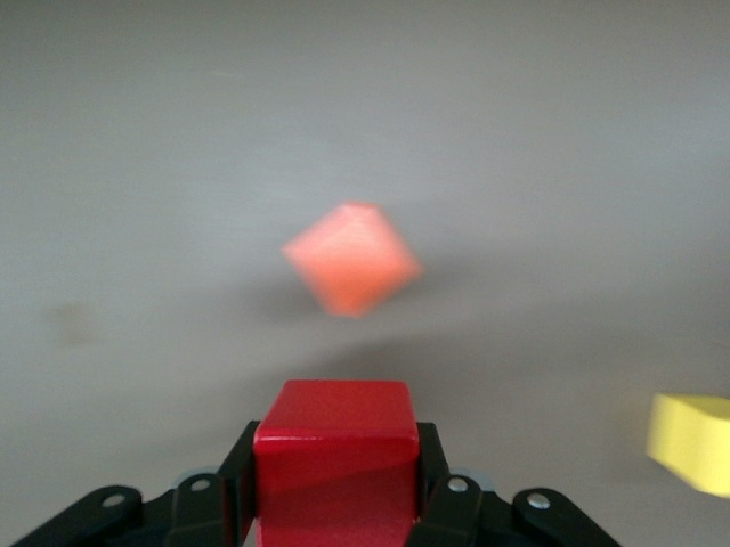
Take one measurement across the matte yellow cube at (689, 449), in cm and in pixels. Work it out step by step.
Actual size ≈ 6.0 cm
Endpoints: (688, 482), (691, 394)
Size in the image = √((691 − 688)² + (482 − 394)²) = 88 px
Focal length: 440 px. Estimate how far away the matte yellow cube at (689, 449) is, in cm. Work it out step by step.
Distance from the camera = focal length × actual size / size in the image = 440 × 6.0 / 88 = 30.0 cm
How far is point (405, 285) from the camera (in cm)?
30.3
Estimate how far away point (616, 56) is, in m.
0.30
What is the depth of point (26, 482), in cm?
30.0
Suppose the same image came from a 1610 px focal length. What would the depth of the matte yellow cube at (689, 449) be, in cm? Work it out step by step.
Distance from the camera = focal length × actual size / size in the image = 1610 × 6.0 / 88 = 109.8 cm
